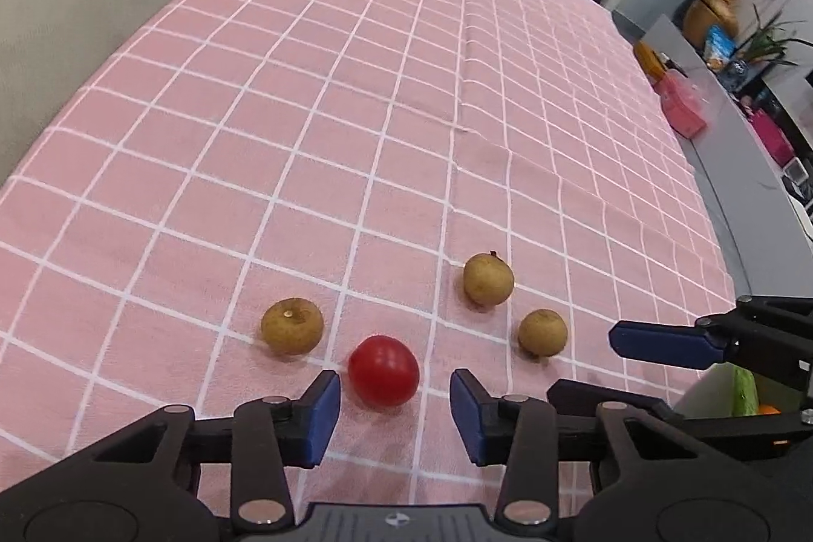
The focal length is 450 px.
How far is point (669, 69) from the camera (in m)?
1.698
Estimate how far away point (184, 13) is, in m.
0.277
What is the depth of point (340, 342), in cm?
20.0
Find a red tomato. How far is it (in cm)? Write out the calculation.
Pixel: (382, 367)
Endpoints: (358, 346), (410, 398)
Size in the image = sqrt((410 - 358)^2 + (398 - 346)^2) = 74 px
Actual size ≈ 3.1 cm
Depth = focal length * actual size / size in the image = 450 * 3.1 / 74 = 18.9 cm
